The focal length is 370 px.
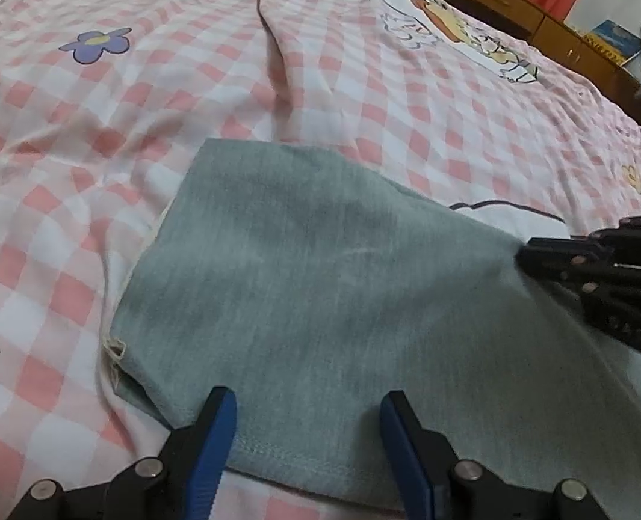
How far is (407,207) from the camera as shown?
173 mm

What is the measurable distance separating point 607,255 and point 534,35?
232.3 cm

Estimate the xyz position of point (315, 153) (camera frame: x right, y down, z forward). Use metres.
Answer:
(-0.002, -0.050, 0.170)

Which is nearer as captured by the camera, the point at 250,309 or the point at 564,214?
the point at 250,309

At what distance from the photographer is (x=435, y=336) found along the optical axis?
13.9 centimetres

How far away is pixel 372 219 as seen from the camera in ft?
0.525

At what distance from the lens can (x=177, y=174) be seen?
0.168 meters

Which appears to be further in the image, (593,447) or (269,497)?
(593,447)

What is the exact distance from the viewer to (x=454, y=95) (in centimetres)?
29.3

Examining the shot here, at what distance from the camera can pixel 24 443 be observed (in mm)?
75

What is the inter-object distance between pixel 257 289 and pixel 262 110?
0.116 m

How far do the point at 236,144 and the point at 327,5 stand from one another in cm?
35.7

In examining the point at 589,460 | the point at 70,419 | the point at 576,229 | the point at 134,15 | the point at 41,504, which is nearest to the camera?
the point at 41,504

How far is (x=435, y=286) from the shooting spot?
0.152 meters

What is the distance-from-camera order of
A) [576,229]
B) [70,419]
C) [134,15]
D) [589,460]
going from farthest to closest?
[576,229], [134,15], [589,460], [70,419]

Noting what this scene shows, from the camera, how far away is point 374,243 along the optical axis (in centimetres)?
15.6

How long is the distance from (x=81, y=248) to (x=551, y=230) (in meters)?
0.296

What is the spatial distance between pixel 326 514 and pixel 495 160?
10.68 inches

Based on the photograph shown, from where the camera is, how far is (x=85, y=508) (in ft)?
0.180

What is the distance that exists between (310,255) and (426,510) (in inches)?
4.11

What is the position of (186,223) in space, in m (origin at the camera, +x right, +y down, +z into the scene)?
(-0.053, -0.016, 0.142)

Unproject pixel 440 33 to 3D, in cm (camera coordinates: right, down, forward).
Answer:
(17.5, -33.5, 44.5)

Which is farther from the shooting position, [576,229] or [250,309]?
[576,229]
